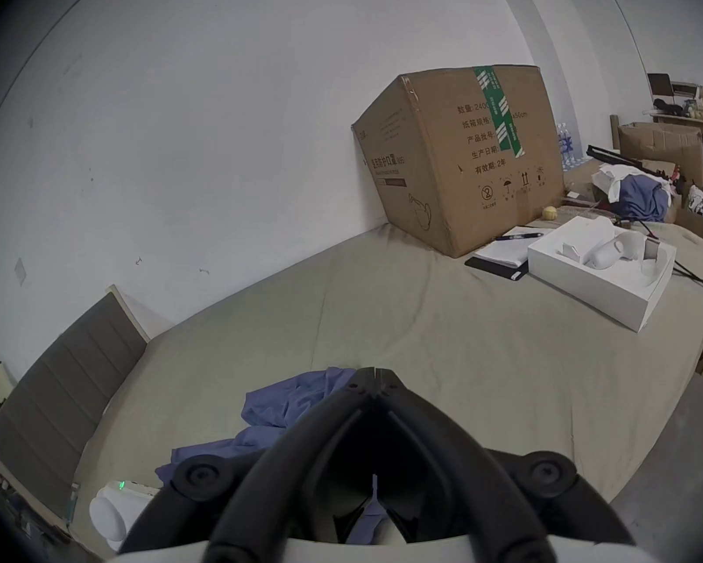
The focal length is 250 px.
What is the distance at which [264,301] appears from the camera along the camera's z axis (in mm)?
882

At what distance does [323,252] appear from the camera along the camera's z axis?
3.682ft

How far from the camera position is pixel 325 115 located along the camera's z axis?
94.6cm

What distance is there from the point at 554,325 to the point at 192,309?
143.4 centimetres

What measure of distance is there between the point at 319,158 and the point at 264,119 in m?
0.31

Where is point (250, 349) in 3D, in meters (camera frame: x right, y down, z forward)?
(-0.275, 0.185, 0.630)

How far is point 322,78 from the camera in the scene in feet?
2.85

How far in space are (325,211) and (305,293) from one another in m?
0.47

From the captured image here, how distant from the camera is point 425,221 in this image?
73.5 cm

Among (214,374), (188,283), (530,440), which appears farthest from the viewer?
(188,283)

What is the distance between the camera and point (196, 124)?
0.83 meters

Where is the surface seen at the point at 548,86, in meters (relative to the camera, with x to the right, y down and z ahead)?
(1.285, -1.283, 0.939)

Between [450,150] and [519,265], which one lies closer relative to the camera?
[519,265]

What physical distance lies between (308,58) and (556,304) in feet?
4.20

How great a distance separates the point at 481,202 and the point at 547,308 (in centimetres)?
35.3

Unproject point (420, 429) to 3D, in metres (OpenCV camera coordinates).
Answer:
(0.020, 0.045, 0.066)

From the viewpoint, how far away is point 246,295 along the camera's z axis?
3.390ft

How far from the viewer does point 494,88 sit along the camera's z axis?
18.08 inches

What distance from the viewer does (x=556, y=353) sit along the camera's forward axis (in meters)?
0.28

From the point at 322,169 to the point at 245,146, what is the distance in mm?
366

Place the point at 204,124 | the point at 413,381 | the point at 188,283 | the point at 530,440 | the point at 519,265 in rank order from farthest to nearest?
1. the point at 188,283
2. the point at 204,124
3. the point at 519,265
4. the point at 413,381
5. the point at 530,440

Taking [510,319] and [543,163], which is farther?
[543,163]

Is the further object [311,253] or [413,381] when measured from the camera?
[311,253]
